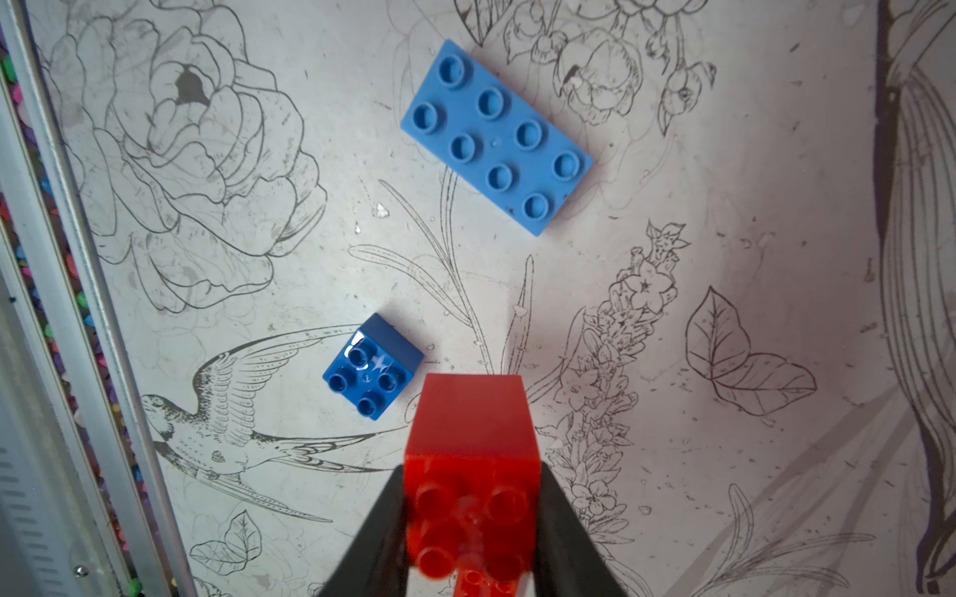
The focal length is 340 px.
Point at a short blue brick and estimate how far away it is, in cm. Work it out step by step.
Pixel: (469, 119)
Opposite edges: (423, 82), (566, 198)
Span in pixels = √((566 − 423)² + (198 − 82)²) = 184 px
Physical span ≈ 6.3 cm
Distance = focal length × physical span ÷ span in pixels = 340 × 6.3 ÷ 184 = 11.6 cm
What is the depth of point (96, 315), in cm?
18.3
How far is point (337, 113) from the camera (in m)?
0.141
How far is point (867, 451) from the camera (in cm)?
15.3
